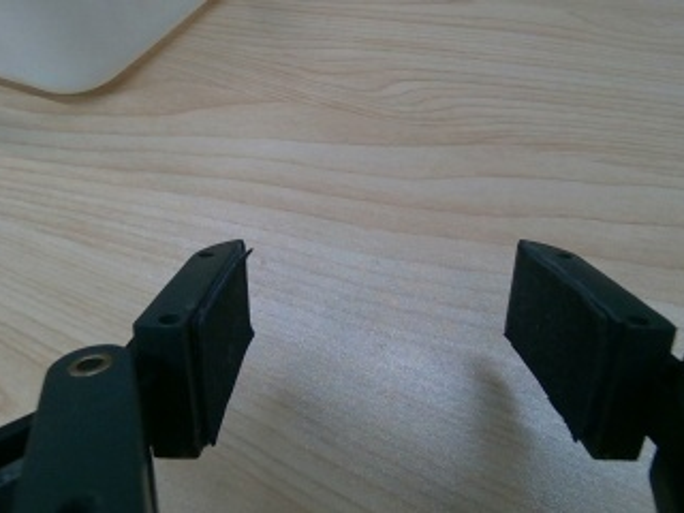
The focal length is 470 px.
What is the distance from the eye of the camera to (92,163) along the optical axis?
0.556 feet

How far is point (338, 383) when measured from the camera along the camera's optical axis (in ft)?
0.375

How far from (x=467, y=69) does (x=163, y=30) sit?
138 mm

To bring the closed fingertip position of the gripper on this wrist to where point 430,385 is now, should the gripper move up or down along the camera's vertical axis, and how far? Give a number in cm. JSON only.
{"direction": "down", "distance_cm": 2.5}

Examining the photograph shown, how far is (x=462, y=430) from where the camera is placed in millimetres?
106

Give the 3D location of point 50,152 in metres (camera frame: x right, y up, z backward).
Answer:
(-0.111, 0.039, -0.174)

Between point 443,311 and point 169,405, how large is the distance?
7.7 cm

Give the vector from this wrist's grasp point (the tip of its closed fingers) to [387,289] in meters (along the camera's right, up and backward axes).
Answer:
(0.005, -0.003, -0.017)

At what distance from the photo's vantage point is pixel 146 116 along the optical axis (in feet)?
0.602

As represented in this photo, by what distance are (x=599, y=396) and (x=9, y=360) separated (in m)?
0.140

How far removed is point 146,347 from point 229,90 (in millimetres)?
148

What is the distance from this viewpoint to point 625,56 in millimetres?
183

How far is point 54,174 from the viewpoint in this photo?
167 millimetres

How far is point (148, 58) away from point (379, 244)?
0.484ft

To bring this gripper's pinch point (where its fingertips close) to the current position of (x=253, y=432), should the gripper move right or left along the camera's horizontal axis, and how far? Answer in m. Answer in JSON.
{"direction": "left", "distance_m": 0.029}

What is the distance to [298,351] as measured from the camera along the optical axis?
12.0 centimetres

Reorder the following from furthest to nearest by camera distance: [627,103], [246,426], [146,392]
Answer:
[627,103], [246,426], [146,392]

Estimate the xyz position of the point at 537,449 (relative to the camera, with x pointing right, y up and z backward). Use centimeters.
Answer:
(4.3, -4.3, -10.2)

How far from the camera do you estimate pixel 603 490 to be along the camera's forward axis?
9.7cm

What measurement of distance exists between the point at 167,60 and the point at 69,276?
0.114 meters

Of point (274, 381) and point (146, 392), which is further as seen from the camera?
point (274, 381)

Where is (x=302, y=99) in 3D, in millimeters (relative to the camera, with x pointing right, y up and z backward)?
(-15, 62, -182)

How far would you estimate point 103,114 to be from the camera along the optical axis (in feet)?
0.610

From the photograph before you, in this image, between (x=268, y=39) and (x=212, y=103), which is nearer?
(x=212, y=103)

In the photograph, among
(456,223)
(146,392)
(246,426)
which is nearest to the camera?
(146,392)

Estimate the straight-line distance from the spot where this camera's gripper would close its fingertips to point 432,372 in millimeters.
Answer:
26

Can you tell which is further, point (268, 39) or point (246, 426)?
point (268, 39)
